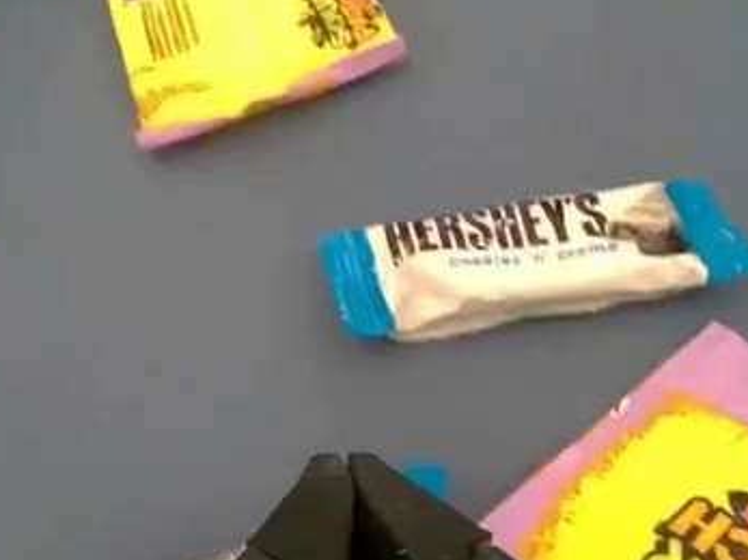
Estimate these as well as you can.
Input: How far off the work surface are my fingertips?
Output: The tips are 4.7 cm up.
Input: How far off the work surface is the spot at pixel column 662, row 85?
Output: Its height is 0.0 cm.
